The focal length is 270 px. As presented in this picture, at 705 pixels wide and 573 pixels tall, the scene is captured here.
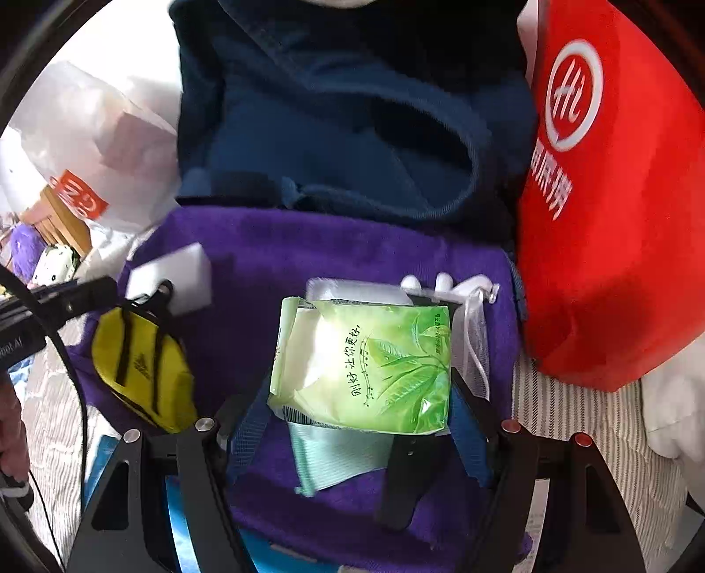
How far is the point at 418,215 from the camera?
0.476ft

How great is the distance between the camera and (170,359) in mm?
133

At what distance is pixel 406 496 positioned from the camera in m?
0.12

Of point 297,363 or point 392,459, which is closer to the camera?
point 297,363

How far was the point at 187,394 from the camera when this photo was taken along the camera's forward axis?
13.5cm

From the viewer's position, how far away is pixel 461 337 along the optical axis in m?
0.14

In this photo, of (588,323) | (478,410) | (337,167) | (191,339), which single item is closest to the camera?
(478,410)

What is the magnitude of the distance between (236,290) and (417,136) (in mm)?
189

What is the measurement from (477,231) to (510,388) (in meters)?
0.11

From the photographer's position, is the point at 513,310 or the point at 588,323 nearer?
the point at 588,323

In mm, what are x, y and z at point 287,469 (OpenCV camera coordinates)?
(-40, 98, 130)

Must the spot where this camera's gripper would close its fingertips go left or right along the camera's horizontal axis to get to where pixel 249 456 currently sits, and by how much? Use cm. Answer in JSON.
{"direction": "left", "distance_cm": 3.8}

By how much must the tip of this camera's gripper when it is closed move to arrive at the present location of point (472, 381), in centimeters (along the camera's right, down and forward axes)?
(6.1, 0.7, 0.2)

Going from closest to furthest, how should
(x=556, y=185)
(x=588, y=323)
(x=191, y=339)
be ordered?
(x=588, y=323), (x=556, y=185), (x=191, y=339)

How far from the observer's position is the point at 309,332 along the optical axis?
10.9cm

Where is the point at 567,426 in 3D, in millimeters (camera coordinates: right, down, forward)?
(149, 90, 133)

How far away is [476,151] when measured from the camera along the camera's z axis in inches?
4.22

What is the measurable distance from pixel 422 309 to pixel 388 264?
0.09m

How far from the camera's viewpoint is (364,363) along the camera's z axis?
10.1 cm

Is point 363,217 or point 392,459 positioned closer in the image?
point 392,459

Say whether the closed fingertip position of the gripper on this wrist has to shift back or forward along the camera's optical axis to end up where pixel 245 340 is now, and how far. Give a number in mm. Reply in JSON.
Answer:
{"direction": "forward", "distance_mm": 52}

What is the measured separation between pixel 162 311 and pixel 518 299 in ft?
0.82

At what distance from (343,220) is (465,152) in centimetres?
10.4

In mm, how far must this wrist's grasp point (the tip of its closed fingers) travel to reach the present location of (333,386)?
32

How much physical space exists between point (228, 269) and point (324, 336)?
0.16 meters

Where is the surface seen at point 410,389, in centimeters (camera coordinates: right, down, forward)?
(2.0, 3.3, 9.5)

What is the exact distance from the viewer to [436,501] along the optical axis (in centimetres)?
10.7
